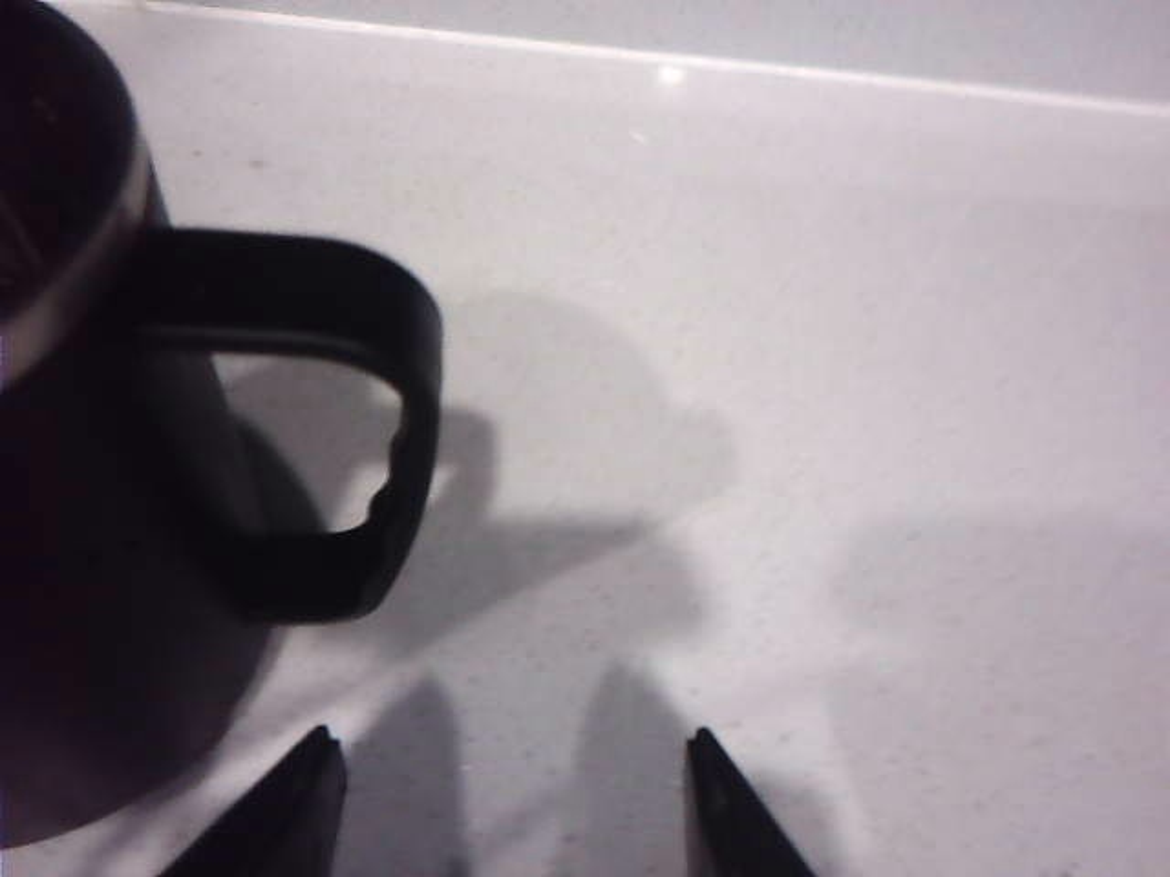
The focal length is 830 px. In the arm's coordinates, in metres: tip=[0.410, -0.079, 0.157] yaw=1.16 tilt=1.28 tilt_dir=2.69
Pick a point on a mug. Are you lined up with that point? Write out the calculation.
Mug: pixel (110, 547)
Spot straight below the gripper: below the image
Gap right in the image ~ -0.053 m
Gap up in the image ~ 0.021 m
Image right, in the arm's axes = (cos(yaw), sin(yaw)) = (cos(1.16), sin(1.16)) = (0.399, 0.917)
Image up, in the arm's axes = (-sin(yaw), cos(yaw)) = (-0.917, 0.399)
Move = gap right * image right + gap up * image up = -0.053 * (0.399, 0.917) + 0.021 * (-0.917, 0.399) = (-0.040, -0.040) m
Target = tip + move = (0.410, -0.079) + (-0.040, -0.040) = (0.370, -0.119) m
Length of the move = sqrt((-0.040)**2 + (-0.040)**2) = 0.057 m
Lined up (within 0.02 m)? 0.057 >= 0.02, so no
